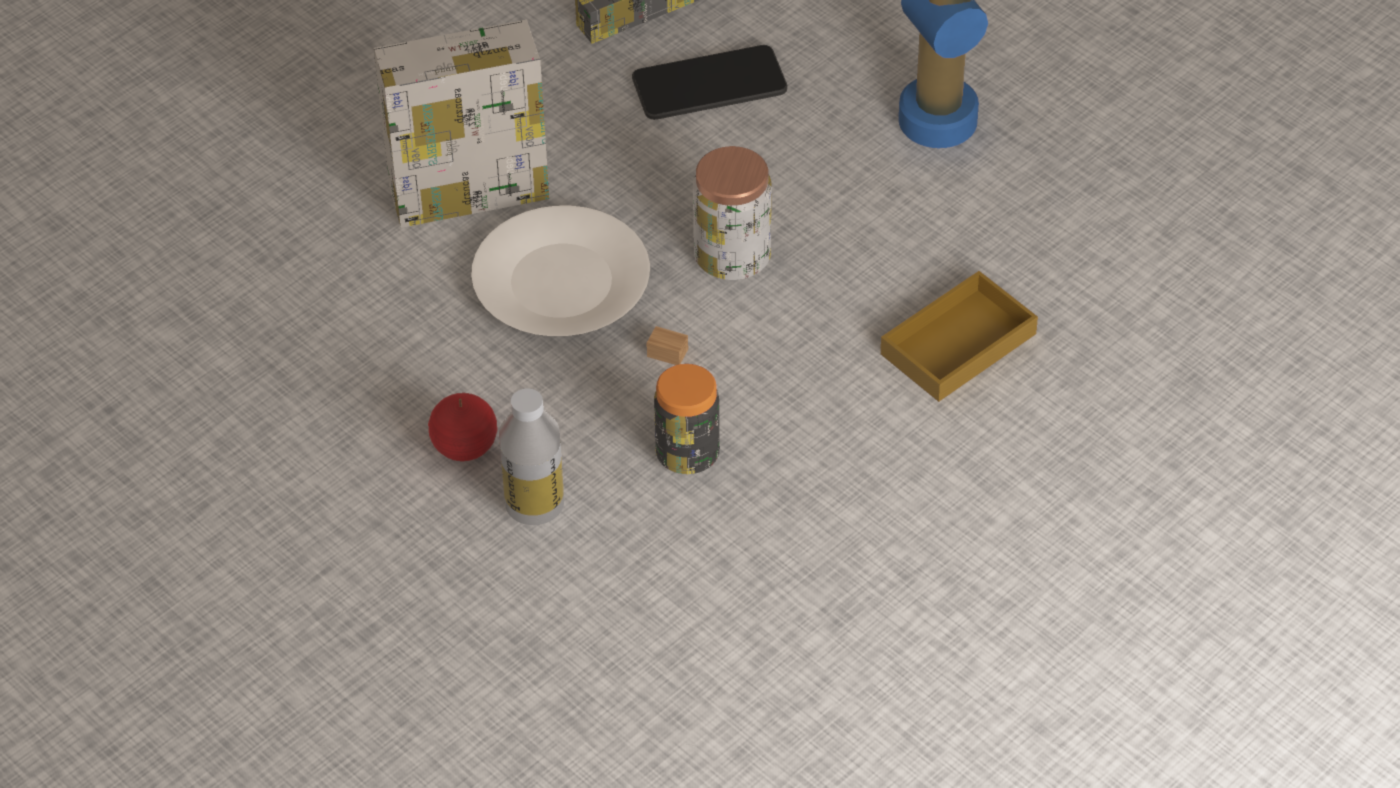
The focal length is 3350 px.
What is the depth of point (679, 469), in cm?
325.8
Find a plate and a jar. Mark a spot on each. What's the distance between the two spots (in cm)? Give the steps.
Plate: pixel (560, 270), depth ~ 344.4 cm
Jar: pixel (732, 213), depth ~ 335.6 cm
Difference in the image plane ~ 18.4 cm
Depth difference = 344.4 - 335.6 = 8.8 cm
Distance = sqrt(difference in the image plane**2 + depth difference**2) = sqrt(18.4**2 + 8.8**2) = 20.4 cm
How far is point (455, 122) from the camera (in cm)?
339.8
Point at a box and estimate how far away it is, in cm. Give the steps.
Position in the image: (463, 122)
Edge pixels: (384, 138), (542, 108)
Size in the image = sqrt((542 - 384)**2 + (138 - 108)**2) = 161 px
Actual size ~ 16.4 cm
Distance = focal length * actual size / size in the image = 3350 * 16.4 / 161 = 341.2 cm
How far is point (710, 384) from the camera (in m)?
3.209
